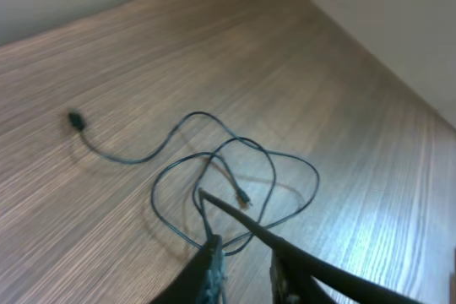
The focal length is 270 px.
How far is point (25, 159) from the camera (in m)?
0.275
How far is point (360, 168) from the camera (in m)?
0.500
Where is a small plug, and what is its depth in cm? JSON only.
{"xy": [77, 121], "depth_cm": 31.1}
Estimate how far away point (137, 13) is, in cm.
44.0
